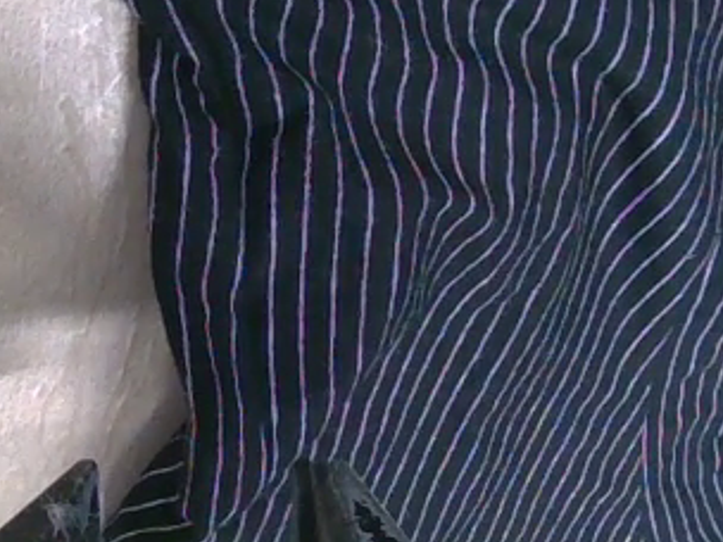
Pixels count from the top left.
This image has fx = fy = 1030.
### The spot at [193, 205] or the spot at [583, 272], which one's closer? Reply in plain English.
Checking the spot at [583, 272] against the spot at [193, 205], the one with less depth is the spot at [193, 205].

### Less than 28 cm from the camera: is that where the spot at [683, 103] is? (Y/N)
Y

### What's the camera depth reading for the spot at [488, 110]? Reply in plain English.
The spot at [488, 110] sits 17.2 cm from the camera.

